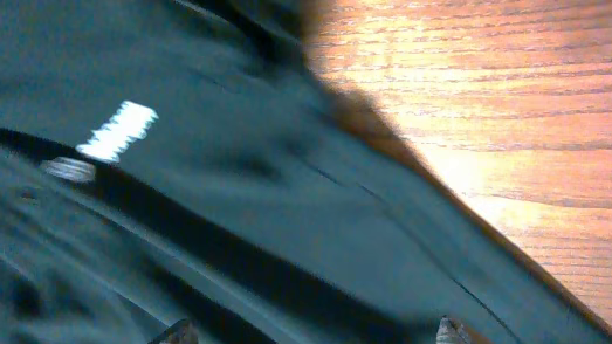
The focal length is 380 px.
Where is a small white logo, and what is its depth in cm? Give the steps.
Position in the image: (126, 128)
Edge pixels: (107, 122), (129, 144)
Size in the image = √((129 − 107)² + (144 − 122)²) = 31 px
Physical size ≈ 2.3 cm
Distance = focal length × physical size / size in the image = 380 × 2.3 / 31 = 28.2 cm
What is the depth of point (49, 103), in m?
0.283
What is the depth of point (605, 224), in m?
0.194
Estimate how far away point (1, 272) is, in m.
0.351
